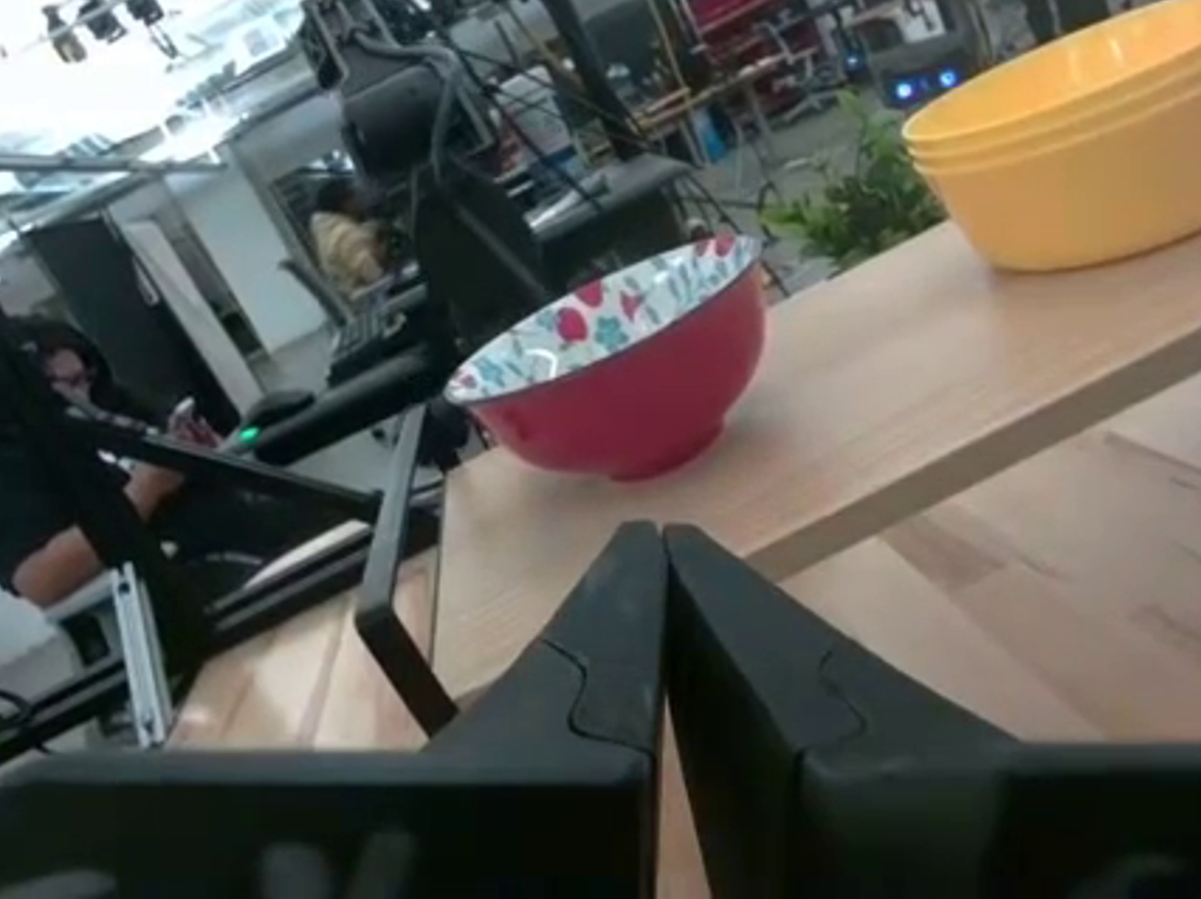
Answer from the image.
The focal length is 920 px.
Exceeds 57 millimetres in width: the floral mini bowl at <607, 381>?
yes

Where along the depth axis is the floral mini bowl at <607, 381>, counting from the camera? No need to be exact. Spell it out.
two hundred seventy millimetres

